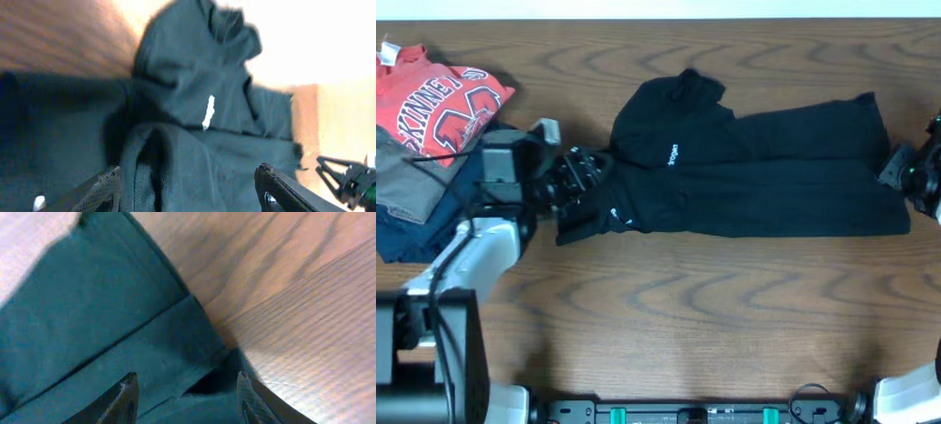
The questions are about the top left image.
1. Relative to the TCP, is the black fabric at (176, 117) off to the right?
nope
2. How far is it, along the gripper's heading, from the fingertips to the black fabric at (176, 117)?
4.8 inches
